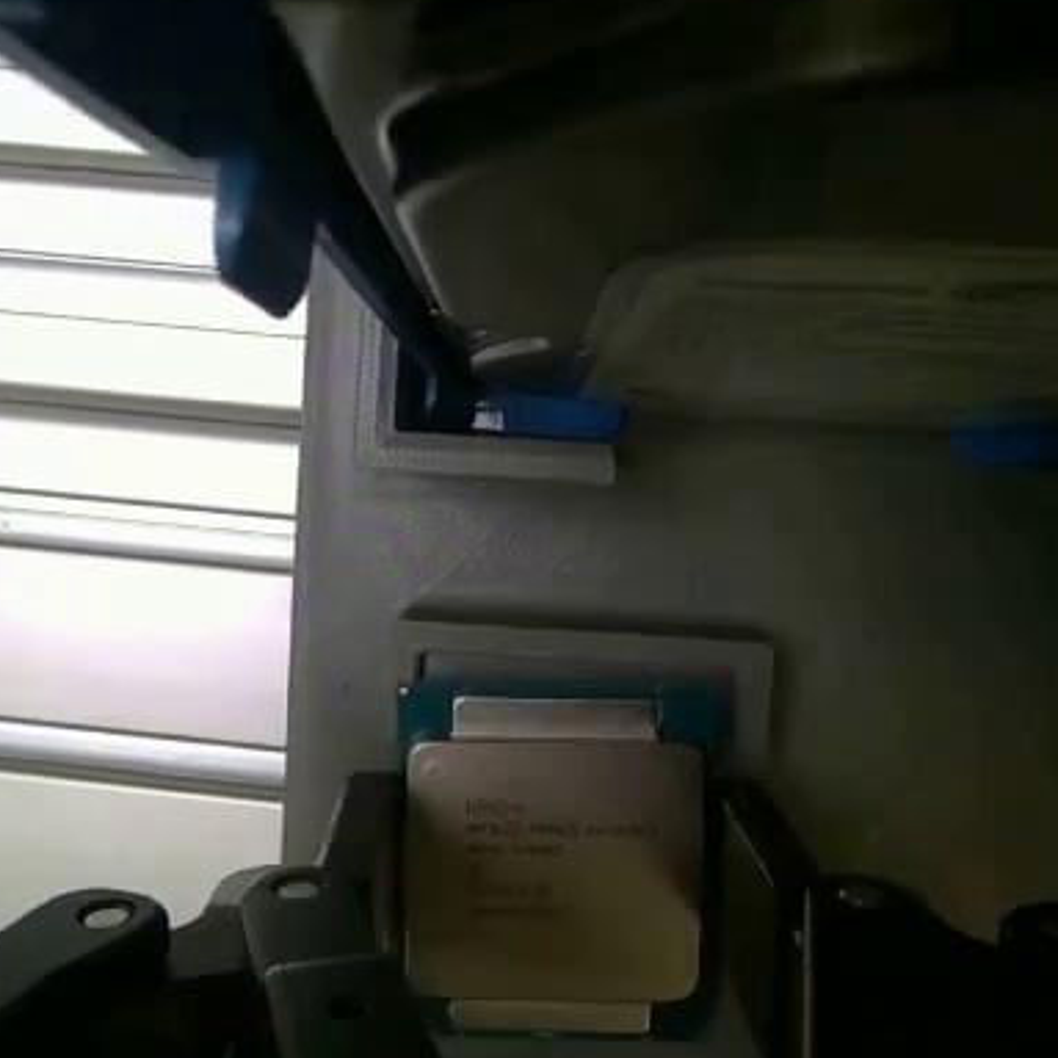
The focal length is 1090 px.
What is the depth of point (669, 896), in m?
0.14
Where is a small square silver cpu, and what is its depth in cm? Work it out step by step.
Location: (553, 854)
Edges: (553, 741), (553, 1001)
Span in pixels = 1001 - 741 = 260 px
Physical span ≈ 3.3 cm
Distance from the camera = focal length × physical span / span in pixels = 1090 × 3.3 / 260 = 13.8 cm
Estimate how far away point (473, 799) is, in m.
0.14
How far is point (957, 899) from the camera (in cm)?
17.2
